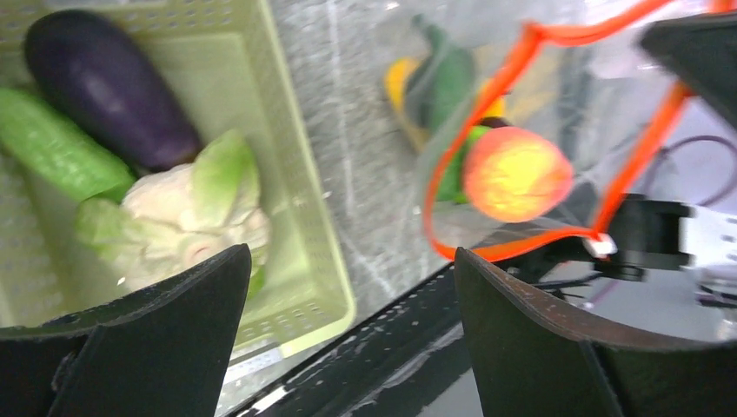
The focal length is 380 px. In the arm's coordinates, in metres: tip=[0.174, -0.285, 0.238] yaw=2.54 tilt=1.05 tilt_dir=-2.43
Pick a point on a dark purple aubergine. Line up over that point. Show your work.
Dark purple aubergine: at (109, 87)
Going straight down, the gripper lands at: (264, 252)
Offset right in the image ≈ -0.119 m
Offset up in the image ≈ 0.112 m
Image right, in the arm's axes = (cos(yaw), sin(yaw)) = (cos(2.54), sin(2.54)) = (-0.824, 0.566)
Image up, in the arm's axes = (-sin(yaw), cos(yaw)) = (-0.566, -0.824)
Move = offset right × image right + offset up × image up = -0.119 × (-0.824, 0.566) + 0.112 × (-0.566, -0.824) = (0.035, -0.160) m
New position = tip + move = (0.174, -0.285) + (0.035, -0.160) = (0.209, -0.445) m
Length of the move = √(0.035² + (-0.160)²) = 0.164 m
Lined up to begin with (within 0.02 m)? 0.164 ≥ 0.02, so no
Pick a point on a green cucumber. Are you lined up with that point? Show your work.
Green cucumber: at (56, 148)
Going straight down, the gripper lands at: (264, 252)
Offset right in the image ≈ -0.150 m
Offset up in the image ≈ 0.070 m
Image right, in the arm's axes = (cos(yaw), sin(yaw)) = (cos(2.54), sin(2.54)) = (-0.824, 0.566)
Image up, in the arm's axes = (-sin(yaw), cos(yaw)) = (-0.566, -0.824)
Move = offset right × image right + offset up × image up = -0.150 × (-0.824, 0.566) + 0.070 × (-0.566, -0.824) = (0.084, -0.143) m
New position = tip + move = (0.174, -0.285) + (0.084, -0.143) = (0.258, -0.428) m
Length of the move = √(0.084² + (-0.143)²) = 0.166 m
Lined up (within 0.02 m)? 0.166 ≥ 0.02, so no
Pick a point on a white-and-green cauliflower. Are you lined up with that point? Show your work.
White-and-green cauliflower: at (195, 213)
Going straight down, the gripper lands at: (264, 252)
Offset right in the image ≈ -0.060 m
Offset up in the image ≈ 0.027 m
Image right, in the arm's axes = (cos(yaw), sin(yaw)) = (cos(2.54), sin(2.54)) = (-0.824, 0.566)
Image up, in the arm's axes = (-sin(yaw), cos(yaw)) = (-0.566, -0.824)
Move = offset right × image right + offset up × image up = -0.060 × (-0.824, 0.566) + 0.027 × (-0.566, -0.824) = (0.034, -0.056) m
New position = tip + move = (0.174, -0.285) + (0.034, -0.056) = (0.208, -0.341) m
Length of the move = √(0.034² + (-0.056)²) = 0.066 m
Lined up (within 0.02 m)? 0.066 ≥ 0.02, so no
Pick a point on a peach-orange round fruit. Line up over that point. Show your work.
Peach-orange round fruit: at (516, 172)
Going straight down, the gripper lands at: (264, 252)
Offset right in the image ≈ 0.121 m
Offset up in the image ≈ 0.050 m
Image right, in the arm's axes = (cos(yaw), sin(yaw)) = (cos(2.54), sin(2.54)) = (-0.824, 0.566)
Image up, in the arm's axes = (-sin(yaw), cos(yaw)) = (-0.566, -0.824)
Move = offset right × image right + offset up × image up = 0.121 × (-0.824, 0.566) + 0.050 × (-0.566, -0.824) = (-0.128, 0.027) m
New position = tip + move = (0.174, -0.285) + (-0.128, 0.027) = (0.046, -0.258) m
Length of the move = √((-0.128)² + 0.027²) = 0.131 m
Lined up to begin with (within 0.02 m)? 0.131 ≥ 0.02, so no
